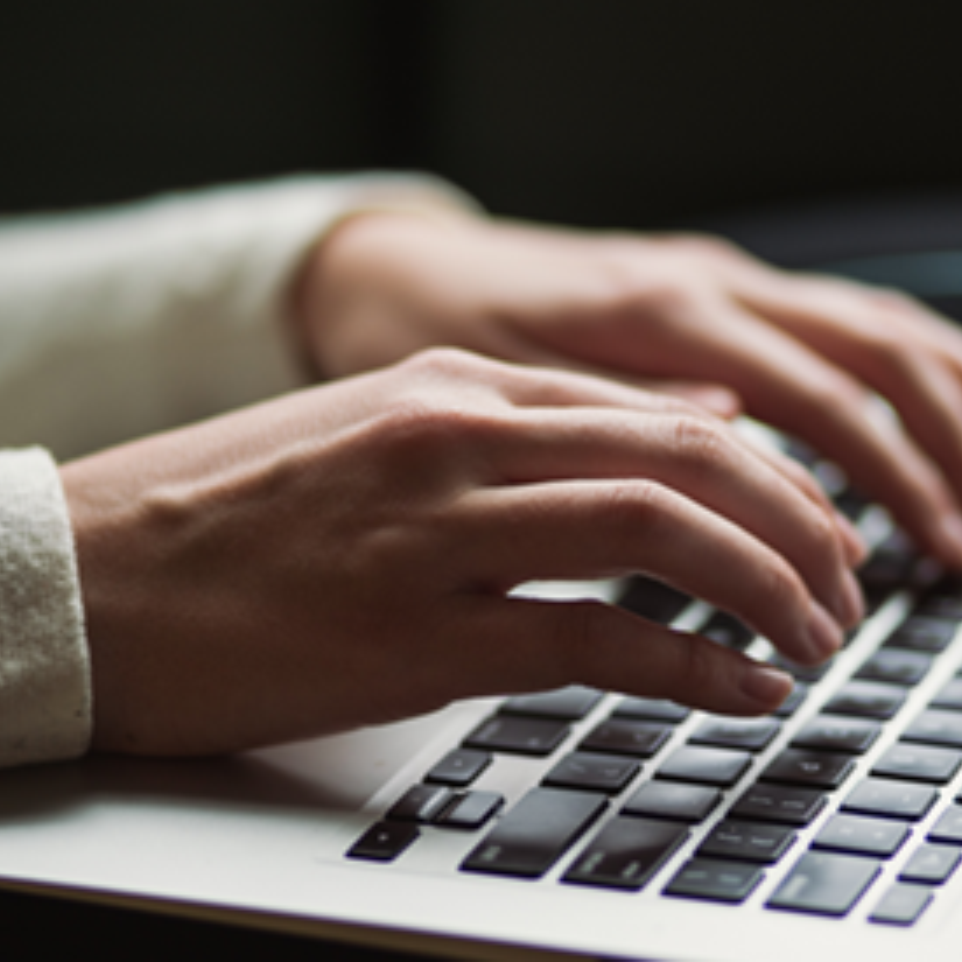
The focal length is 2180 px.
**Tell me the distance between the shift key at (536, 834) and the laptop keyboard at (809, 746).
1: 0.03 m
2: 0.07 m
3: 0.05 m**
2

